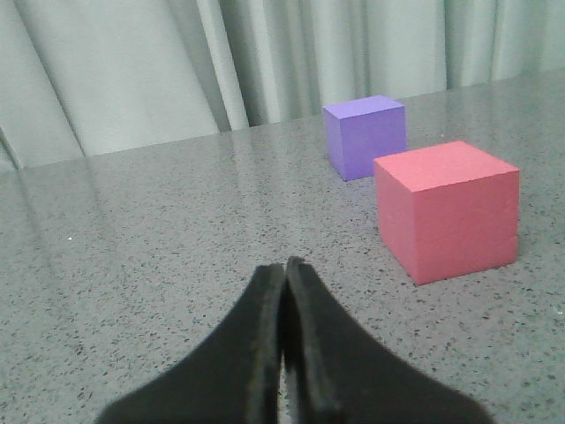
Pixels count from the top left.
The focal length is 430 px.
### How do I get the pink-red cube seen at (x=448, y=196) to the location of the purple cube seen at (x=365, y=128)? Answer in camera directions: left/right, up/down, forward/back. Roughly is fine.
left by 13 millimetres, then up by 58 millimetres, then forward by 155 millimetres

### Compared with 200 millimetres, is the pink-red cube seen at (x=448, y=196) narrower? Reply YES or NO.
YES

